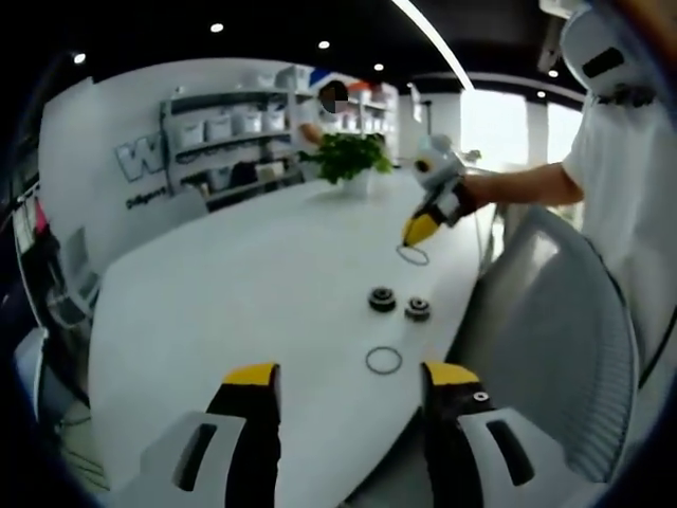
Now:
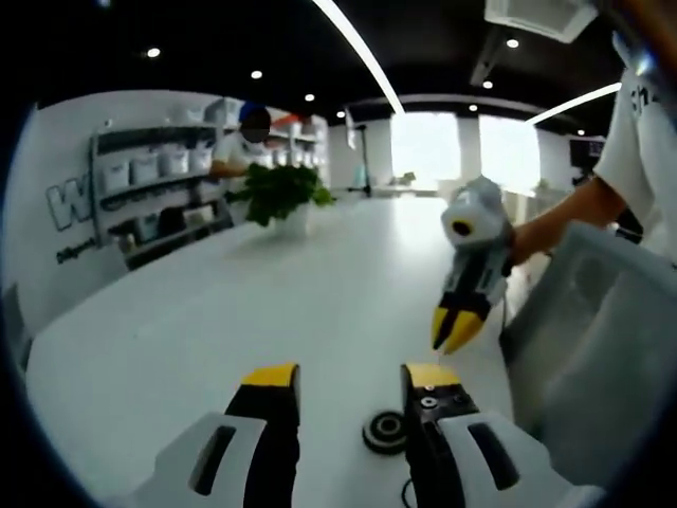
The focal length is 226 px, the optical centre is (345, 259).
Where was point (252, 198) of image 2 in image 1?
[325, 161]
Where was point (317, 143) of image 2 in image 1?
[387, 111]
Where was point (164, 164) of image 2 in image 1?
[237, 124]
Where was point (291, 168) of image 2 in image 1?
[358, 140]
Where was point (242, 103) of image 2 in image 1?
[311, 69]
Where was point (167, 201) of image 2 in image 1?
[240, 156]
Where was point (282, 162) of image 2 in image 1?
[352, 127]
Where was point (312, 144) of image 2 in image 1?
[382, 111]
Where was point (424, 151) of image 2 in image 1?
[492, 131]
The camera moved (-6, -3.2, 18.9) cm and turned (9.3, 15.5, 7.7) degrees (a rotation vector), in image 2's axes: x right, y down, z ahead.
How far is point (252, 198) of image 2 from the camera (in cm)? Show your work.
Match in image 1: (325, 161)
Lens distortion: too large to triangulate
Estimated depth: about 73.2 cm
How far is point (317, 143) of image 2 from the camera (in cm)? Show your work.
Match in image 1: (387, 111)
Lens distortion: too large to triangulate
Estimated depth: about 407.1 cm
